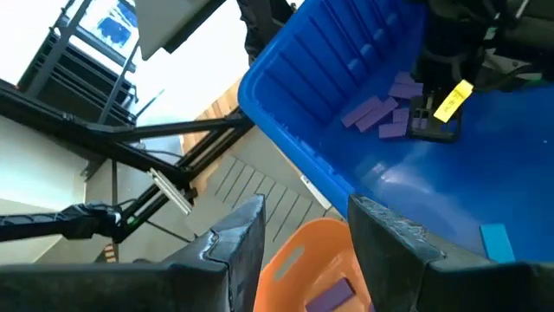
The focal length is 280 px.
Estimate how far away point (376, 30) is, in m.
0.473
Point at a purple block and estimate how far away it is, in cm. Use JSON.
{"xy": [372, 103], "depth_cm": 49.2}
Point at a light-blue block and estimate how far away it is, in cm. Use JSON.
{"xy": [497, 243], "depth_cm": 32.6}
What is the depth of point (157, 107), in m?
2.462
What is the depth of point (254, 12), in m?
0.447
